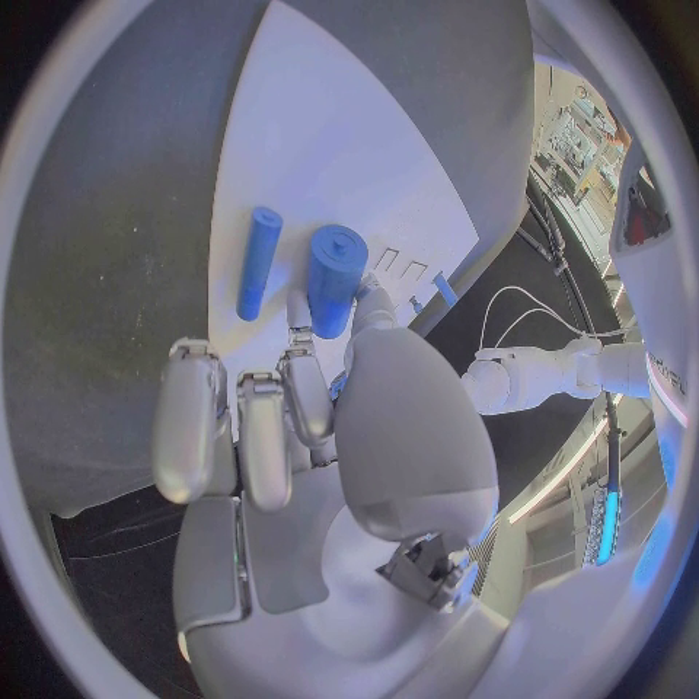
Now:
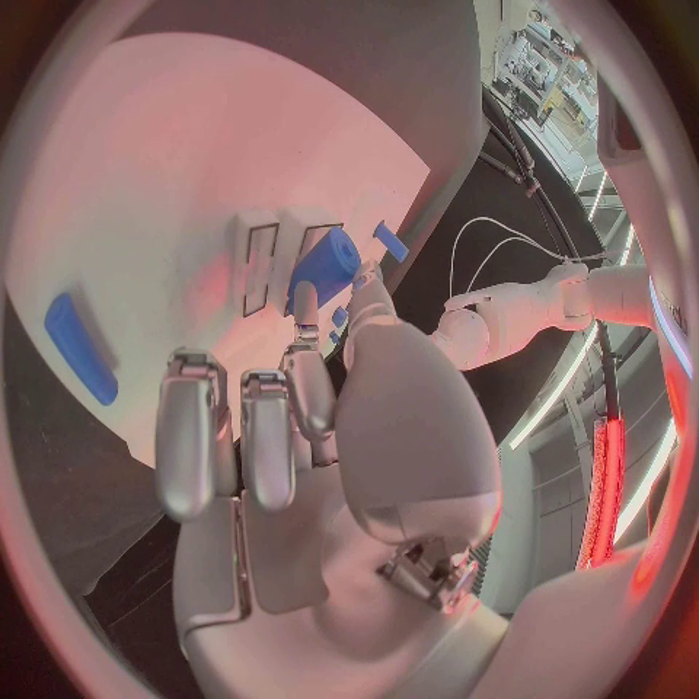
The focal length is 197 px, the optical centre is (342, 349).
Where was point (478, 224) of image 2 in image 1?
[510, 292]
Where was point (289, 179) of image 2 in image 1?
[407, 226]
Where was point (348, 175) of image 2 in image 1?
[433, 234]
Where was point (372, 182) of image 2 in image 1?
[443, 242]
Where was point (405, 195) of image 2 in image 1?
[459, 256]
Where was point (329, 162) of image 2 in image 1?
[428, 223]
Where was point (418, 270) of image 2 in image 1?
[450, 323]
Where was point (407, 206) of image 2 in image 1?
[457, 264]
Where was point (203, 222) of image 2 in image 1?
[362, 231]
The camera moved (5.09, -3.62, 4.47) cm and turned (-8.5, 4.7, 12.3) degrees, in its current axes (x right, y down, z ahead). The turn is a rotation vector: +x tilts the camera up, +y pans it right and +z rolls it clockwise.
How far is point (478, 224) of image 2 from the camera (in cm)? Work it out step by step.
Same point in image 1: (510, 292)
Lens distortion: too large to triangulate
Depth by eye ≈ 51.5 cm
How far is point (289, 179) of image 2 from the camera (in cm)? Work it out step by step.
Same point in image 1: (407, 226)
Lens distortion: too large to triangulate
Depth by eye ≈ 9.1 cm
